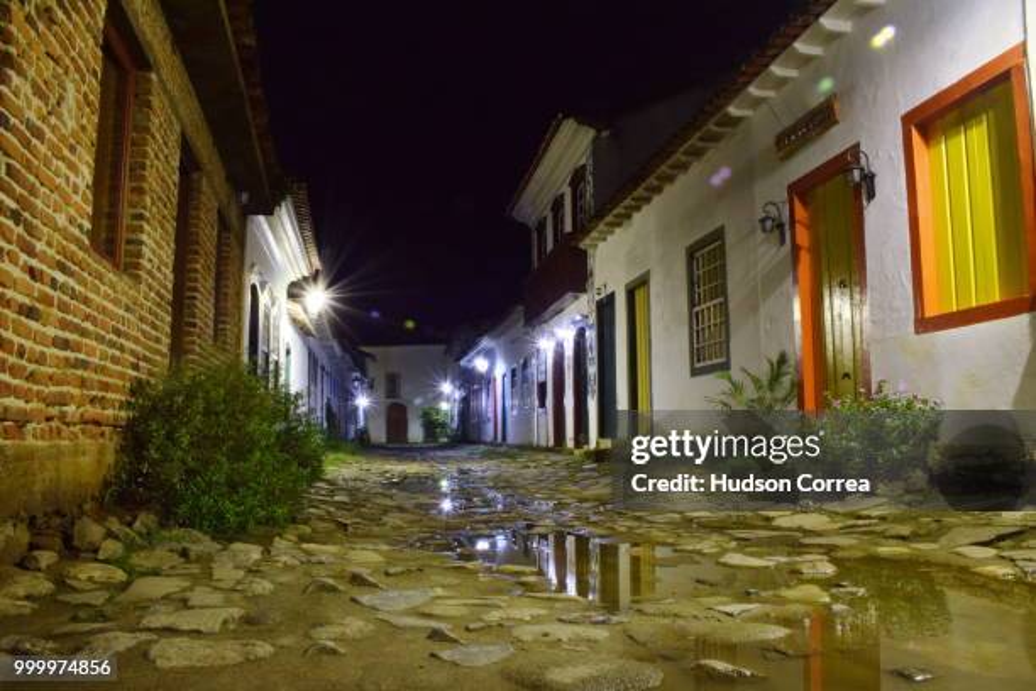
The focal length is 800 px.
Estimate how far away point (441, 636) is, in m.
2.602
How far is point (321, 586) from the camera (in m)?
3.396
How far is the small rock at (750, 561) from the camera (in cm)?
400.8
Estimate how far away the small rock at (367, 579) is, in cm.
354.4
